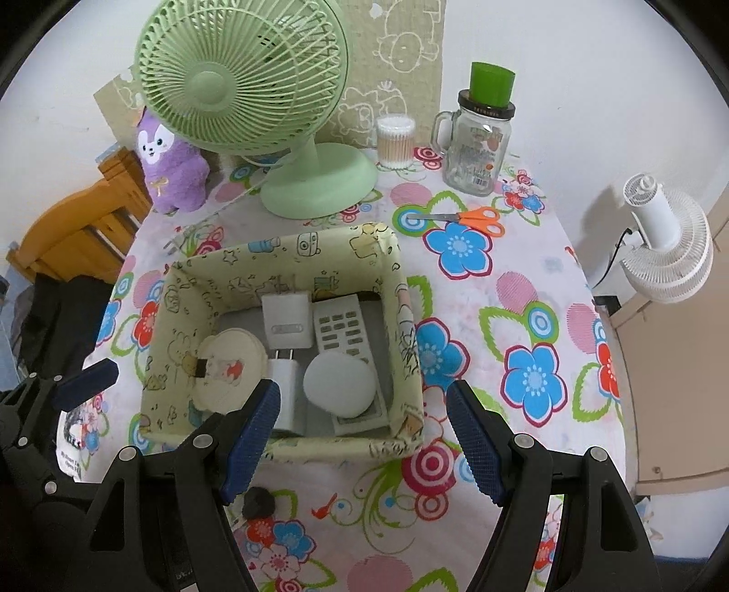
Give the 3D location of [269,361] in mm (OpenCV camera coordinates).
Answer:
(-72, 39, 210)

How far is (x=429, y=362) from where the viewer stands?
0.251 metres

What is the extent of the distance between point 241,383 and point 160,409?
0.233 feet

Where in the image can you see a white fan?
(665, 242)

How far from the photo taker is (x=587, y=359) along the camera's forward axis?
0.763 feet

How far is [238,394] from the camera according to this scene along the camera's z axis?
0.628 feet

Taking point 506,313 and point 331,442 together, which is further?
point 506,313

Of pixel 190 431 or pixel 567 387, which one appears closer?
pixel 190 431

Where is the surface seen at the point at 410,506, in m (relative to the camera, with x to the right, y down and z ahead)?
(0.041, 0.165, 0.193)

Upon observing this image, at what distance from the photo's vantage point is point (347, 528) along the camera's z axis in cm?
18.7

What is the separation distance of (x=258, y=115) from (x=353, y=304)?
0.190m

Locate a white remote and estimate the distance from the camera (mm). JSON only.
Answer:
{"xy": [342, 326], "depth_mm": 240}

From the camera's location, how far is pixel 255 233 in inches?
13.49

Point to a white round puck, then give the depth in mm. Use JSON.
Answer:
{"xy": [340, 385], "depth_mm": 200}

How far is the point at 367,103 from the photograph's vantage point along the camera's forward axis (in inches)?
13.74

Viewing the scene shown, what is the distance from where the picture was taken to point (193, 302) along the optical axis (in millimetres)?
225

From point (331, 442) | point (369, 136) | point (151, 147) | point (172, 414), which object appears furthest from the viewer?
point (369, 136)

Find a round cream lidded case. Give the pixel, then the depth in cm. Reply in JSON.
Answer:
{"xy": [230, 364], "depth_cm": 20.5}

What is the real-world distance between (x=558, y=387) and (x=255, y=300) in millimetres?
312

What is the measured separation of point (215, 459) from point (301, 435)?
147mm

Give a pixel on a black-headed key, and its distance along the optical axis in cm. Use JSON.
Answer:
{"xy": [259, 502], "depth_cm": 19.6}

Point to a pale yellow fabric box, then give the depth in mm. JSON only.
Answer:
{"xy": [178, 292], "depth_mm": 206}

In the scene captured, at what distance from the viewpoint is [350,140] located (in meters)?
0.413
